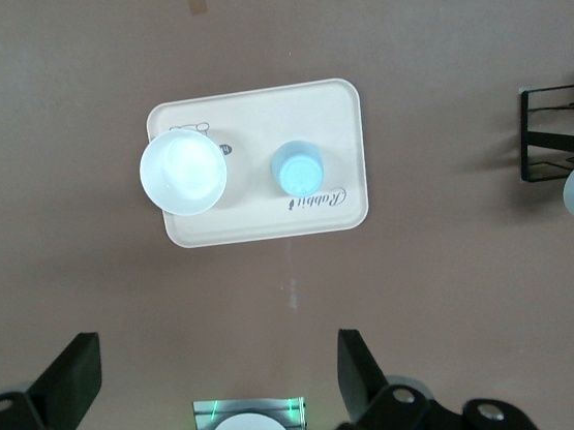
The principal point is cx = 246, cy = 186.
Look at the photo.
quick one: x, y, z of the light blue cup from the camera in inches? axes x right, y down, z forward.
=> 2.6, -0.9, 19.8
